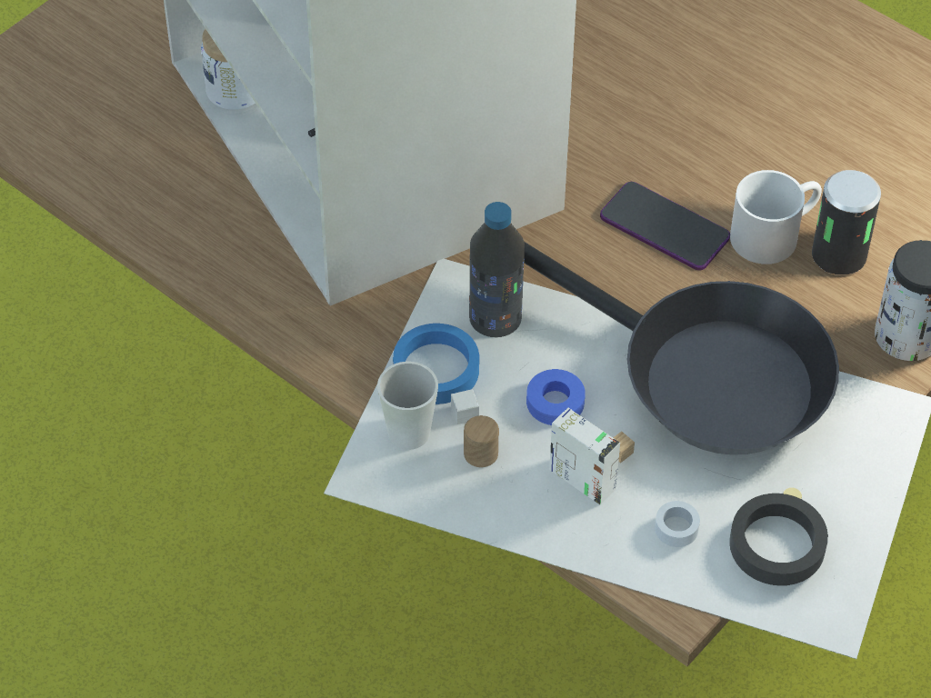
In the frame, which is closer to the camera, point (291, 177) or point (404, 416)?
point (404, 416)

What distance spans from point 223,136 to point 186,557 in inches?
31.99

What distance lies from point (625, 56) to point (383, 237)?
493mm

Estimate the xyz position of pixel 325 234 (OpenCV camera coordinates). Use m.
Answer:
(-0.158, -0.130, 2.612)

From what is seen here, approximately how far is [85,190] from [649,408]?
2.513 ft

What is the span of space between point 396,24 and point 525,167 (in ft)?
1.149

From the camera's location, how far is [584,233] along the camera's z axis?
9.134 ft

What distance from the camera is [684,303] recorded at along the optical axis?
8.778 ft

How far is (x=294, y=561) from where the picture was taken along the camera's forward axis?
3427 millimetres

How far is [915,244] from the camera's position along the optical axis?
2596 millimetres

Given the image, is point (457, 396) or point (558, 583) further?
point (558, 583)

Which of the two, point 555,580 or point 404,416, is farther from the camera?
point 555,580

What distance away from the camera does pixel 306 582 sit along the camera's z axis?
3404mm

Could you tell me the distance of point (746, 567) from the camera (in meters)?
2.477

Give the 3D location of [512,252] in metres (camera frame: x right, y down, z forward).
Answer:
(0.052, -0.109, 2.579)

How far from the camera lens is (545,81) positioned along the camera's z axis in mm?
2608

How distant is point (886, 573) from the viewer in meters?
3.419
